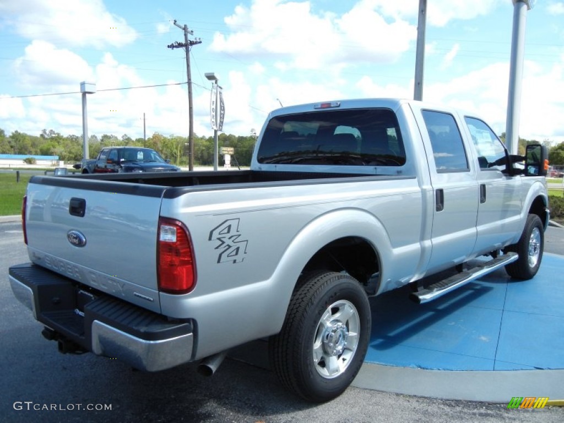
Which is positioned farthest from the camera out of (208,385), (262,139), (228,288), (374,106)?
(262,139)

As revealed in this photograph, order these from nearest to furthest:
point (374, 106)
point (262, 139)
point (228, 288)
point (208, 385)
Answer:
point (228, 288), point (208, 385), point (374, 106), point (262, 139)

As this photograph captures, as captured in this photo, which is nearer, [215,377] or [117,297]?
[117,297]

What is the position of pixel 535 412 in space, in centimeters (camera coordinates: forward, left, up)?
(311, -165, -131)

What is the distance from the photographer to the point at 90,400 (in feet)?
10.4

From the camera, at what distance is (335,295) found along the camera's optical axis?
3008 millimetres

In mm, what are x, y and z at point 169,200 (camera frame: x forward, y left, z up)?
(2254, 528, 53)

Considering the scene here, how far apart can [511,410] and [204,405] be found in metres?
2.01

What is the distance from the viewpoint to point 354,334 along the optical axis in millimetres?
3264

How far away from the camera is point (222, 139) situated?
37.9m

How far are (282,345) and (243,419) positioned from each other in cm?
55

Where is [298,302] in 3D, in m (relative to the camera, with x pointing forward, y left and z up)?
(2.84, -0.10, -0.54)

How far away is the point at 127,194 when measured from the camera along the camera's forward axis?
2.47 meters

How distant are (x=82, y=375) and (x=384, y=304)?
3.09 metres

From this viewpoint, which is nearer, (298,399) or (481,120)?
(298,399)

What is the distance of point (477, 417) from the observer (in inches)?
119

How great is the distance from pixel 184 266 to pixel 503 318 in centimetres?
376

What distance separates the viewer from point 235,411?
9.99 ft

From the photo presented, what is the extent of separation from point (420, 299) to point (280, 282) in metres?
1.61

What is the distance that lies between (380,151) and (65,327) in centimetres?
277

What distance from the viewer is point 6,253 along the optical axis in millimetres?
7430

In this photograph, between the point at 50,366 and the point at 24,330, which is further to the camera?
the point at 24,330

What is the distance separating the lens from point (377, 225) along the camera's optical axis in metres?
3.33
